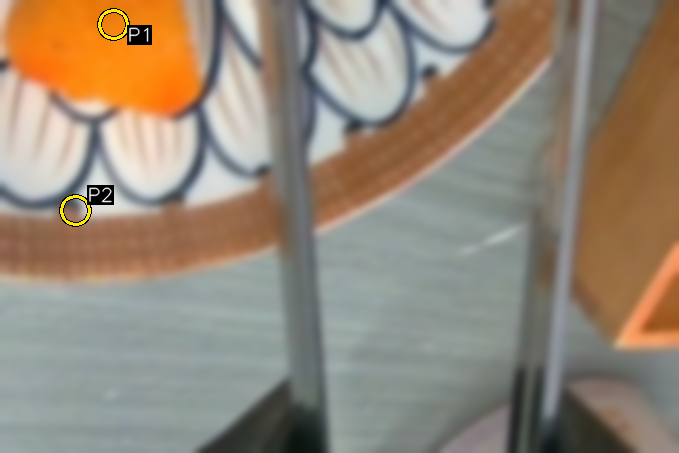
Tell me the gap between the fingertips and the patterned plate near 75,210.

3.2 inches

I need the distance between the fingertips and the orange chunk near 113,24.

3.4 inches

